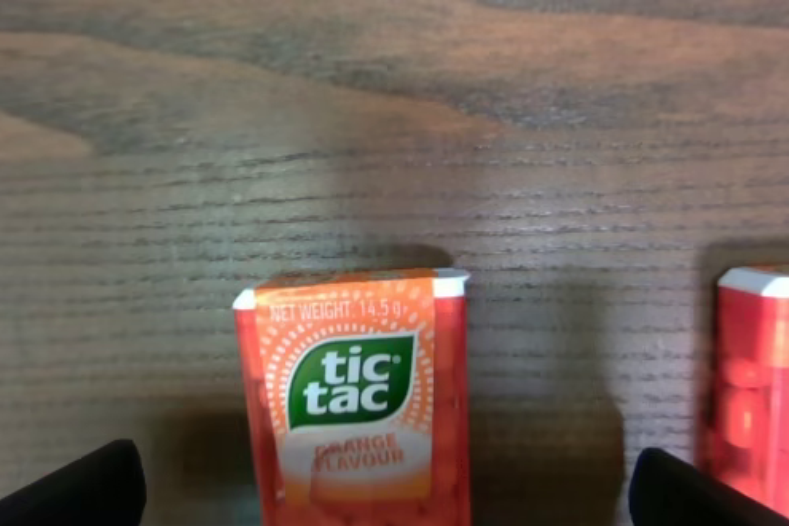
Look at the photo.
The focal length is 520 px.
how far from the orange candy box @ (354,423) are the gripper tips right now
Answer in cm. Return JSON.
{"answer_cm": 1.8}
